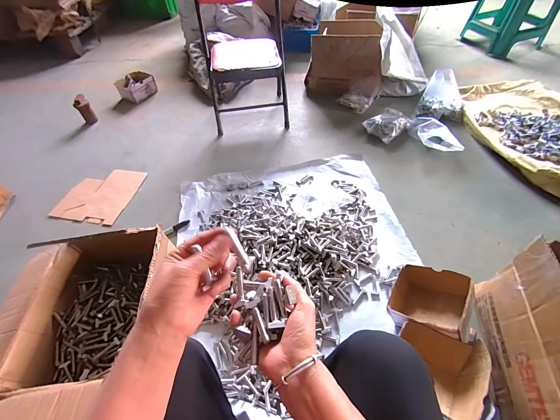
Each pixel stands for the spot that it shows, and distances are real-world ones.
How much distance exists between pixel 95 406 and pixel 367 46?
1.375 meters

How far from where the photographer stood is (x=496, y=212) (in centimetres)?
87.7

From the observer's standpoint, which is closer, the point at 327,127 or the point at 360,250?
the point at 360,250

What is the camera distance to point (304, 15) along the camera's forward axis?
5.493ft

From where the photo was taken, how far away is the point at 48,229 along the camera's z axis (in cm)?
95.0

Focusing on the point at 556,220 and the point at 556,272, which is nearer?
the point at 556,272

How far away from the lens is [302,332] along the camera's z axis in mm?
292

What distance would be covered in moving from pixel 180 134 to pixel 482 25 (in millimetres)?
1822

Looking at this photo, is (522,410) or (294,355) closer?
(294,355)

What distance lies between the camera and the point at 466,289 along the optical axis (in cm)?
56.5

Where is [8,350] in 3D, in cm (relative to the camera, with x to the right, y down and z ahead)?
(-53.5, 27.6, 52.4)

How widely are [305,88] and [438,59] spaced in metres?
0.823

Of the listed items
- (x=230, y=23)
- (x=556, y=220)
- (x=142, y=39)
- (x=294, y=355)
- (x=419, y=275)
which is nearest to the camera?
(x=294, y=355)

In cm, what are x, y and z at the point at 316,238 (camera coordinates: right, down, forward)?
(10.6, 8.1, 76.2)

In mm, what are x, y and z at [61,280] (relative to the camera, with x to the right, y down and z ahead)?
(-534, 172, 649)

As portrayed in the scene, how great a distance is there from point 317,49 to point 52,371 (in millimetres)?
1471

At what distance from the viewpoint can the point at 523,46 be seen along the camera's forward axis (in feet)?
5.073

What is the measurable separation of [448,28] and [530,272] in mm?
2017

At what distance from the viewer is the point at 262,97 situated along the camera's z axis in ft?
4.742

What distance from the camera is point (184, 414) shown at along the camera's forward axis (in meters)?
0.259

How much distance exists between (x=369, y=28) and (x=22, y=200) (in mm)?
1722

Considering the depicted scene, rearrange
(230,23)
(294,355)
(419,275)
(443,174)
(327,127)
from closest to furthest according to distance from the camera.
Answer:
1. (294,355)
2. (419,275)
3. (443,174)
4. (327,127)
5. (230,23)

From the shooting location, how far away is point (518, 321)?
1.721 ft
